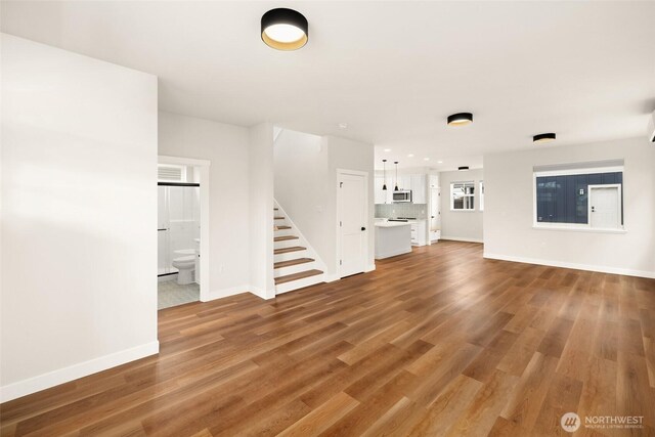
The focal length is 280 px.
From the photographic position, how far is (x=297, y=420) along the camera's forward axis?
74.4 inches

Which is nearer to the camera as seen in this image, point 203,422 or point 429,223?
point 203,422

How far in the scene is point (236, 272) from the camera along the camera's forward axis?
4582 mm

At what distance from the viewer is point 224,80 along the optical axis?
9.70ft

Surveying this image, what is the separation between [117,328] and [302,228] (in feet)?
11.8

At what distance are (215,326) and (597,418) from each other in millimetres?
3521

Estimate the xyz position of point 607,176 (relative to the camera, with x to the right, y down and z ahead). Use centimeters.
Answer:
(624, -94, 620)

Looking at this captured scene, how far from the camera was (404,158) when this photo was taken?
26.3 ft

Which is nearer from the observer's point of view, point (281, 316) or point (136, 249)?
point (136, 249)

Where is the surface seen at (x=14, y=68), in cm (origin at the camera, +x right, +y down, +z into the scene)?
(-242, -117, 215)

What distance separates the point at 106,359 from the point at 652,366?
4902mm

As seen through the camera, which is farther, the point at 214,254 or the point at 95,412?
the point at 214,254

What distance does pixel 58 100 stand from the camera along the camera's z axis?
2.32m

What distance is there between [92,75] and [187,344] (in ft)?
8.95

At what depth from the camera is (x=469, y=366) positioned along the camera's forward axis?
251cm

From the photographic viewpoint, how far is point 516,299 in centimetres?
427

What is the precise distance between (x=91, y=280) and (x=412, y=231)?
935cm

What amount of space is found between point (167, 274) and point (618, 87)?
25.4 ft

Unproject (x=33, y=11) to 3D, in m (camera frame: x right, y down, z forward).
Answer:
(-2.01, -1.41, 1.90)

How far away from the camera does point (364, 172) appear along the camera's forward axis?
5984 mm

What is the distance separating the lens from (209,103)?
11.8 feet

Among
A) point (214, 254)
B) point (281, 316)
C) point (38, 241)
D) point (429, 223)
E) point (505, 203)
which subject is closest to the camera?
point (38, 241)

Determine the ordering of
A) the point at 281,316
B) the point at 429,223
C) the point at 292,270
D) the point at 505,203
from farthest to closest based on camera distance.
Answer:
the point at 429,223 > the point at 505,203 > the point at 292,270 > the point at 281,316
